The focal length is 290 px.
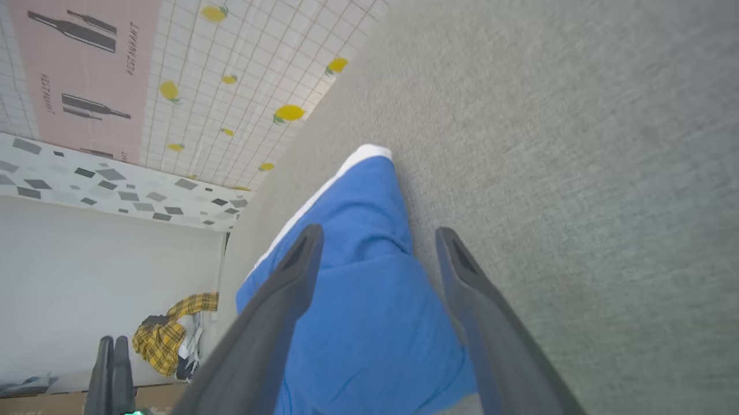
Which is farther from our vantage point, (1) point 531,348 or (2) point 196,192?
(2) point 196,192

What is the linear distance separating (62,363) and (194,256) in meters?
0.865

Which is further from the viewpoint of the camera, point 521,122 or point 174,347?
point 174,347

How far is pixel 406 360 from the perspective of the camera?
0.128 m

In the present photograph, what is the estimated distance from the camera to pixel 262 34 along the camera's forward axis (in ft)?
2.515

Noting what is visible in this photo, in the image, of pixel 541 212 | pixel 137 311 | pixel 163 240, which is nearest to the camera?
pixel 541 212

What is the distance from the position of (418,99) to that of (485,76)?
5.4 cm

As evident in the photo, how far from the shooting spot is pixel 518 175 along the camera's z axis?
0.140m

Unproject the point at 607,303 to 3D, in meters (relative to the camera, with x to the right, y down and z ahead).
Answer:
(0.090, 0.037, 0.105)

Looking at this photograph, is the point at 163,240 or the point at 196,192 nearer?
the point at 196,192

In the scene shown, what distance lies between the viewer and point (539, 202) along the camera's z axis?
0.428ft

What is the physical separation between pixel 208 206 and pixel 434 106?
1.567 m

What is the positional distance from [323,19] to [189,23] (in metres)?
0.347

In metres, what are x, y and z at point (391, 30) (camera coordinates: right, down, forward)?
(0.021, -0.170, 0.276)

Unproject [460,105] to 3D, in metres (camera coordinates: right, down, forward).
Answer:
(0.057, -0.062, 0.178)

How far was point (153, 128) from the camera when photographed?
1002 millimetres

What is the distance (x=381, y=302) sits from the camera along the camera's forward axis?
135 millimetres

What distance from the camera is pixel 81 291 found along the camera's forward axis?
157.4cm

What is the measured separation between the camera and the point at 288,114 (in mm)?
1032

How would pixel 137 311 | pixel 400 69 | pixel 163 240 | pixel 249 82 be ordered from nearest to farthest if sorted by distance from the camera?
pixel 400 69 < pixel 249 82 < pixel 137 311 < pixel 163 240

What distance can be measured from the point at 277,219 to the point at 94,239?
2.039 meters

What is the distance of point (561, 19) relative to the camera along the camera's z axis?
0.138 metres

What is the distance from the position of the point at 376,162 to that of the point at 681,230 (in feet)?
0.480
